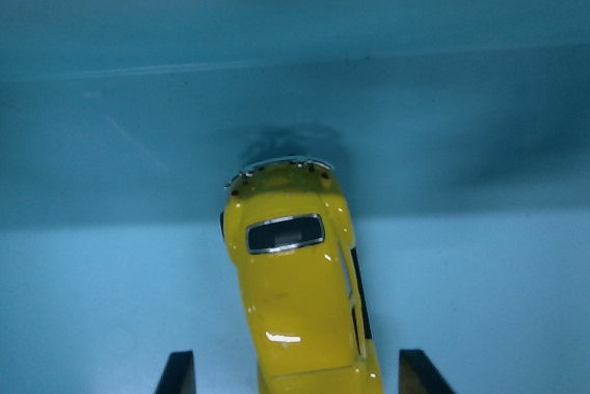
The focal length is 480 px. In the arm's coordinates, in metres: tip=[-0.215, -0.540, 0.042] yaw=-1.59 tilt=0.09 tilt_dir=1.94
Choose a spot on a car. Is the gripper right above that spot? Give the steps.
Car: at (301, 313)
Spot straight below the gripper: (295, 365)
Gap right in the picture ≈ 0.003 m
Gap up in the picture ≈ 0.019 m
Picture right, in the arm's axes = (cos(yaw), sin(yaw)) = (cos(-1.59), sin(-1.59)) = (-0.019, -1.000)
Picture up, in the arm's axes = (-sin(yaw), cos(yaw)) = (1.000, -0.019)
Move = gap right × picture right + gap up × picture up = 0.003 × (-0.019, -1.000) + 0.019 × (1.000, -0.019) = (0.019, -0.003) m
Target = tip + move = (-0.215, -0.540) + (0.019, -0.003) = (-0.196, -0.543) m
Length of the move = √(0.019² + (-0.003)²) = 0.019 m
Lined up (within 0.02 m)? 0.019 < 0.02, so yes
